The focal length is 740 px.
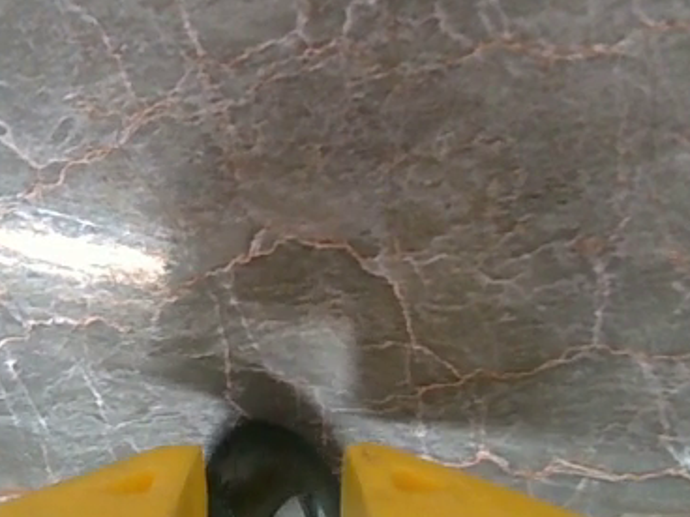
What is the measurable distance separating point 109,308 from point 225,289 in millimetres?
17

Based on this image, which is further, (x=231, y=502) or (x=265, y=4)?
(x=231, y=502)

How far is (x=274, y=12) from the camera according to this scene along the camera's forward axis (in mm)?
81

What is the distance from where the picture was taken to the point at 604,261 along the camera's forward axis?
92mm

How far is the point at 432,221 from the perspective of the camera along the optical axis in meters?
0.09

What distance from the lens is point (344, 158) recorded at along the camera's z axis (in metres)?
0.09

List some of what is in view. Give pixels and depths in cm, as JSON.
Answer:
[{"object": "black earbud", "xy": [259, 476], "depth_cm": 10.4}]

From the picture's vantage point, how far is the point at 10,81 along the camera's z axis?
86 millimetres

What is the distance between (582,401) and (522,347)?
0.01m

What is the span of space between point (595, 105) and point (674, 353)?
0.113 feet

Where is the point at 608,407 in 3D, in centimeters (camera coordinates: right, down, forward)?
(3.4, 1.9, 10.2)

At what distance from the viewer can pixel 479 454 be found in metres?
0.11

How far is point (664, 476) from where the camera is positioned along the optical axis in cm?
10.6

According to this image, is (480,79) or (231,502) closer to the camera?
(480,79)

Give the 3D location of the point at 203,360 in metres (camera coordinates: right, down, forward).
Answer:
(-0.020, 0.014, 0.103)

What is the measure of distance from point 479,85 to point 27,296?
6.7 centimetres

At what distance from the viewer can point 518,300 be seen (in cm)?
9.6

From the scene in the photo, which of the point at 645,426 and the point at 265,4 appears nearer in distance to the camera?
the point at 265,4
